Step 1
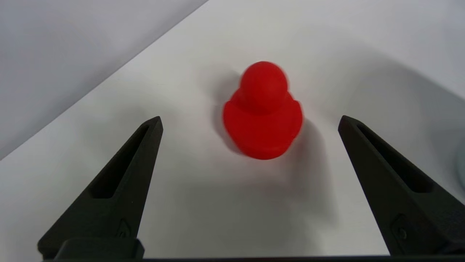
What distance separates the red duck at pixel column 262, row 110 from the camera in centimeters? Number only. 13
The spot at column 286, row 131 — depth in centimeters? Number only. 13
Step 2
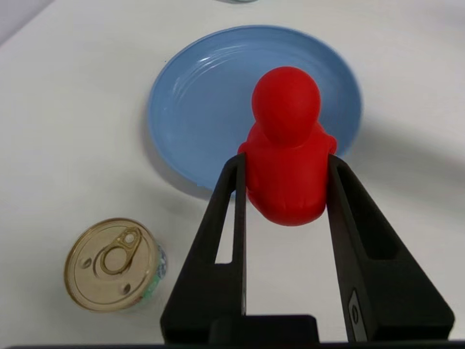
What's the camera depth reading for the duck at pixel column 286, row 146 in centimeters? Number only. 11
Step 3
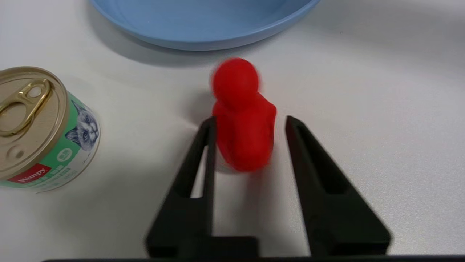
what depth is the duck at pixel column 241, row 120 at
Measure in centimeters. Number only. 11
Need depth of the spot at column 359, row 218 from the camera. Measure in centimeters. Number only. 7
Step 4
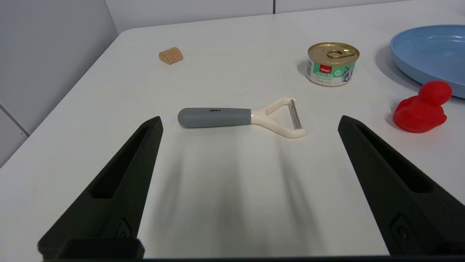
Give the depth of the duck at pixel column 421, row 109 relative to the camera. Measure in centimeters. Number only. 23
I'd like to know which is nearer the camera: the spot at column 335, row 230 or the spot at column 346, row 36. spot at column 335, row 230
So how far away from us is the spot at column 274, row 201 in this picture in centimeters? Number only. 20
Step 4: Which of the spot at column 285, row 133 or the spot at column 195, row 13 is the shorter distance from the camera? spot at column 285, row 133
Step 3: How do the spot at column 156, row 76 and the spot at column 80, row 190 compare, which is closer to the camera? spot at column 80, row 190
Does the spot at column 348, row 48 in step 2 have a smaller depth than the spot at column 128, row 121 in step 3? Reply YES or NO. NO
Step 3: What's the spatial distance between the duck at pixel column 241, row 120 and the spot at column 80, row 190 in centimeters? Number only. 11
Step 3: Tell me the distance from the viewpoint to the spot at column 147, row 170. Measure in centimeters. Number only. 14
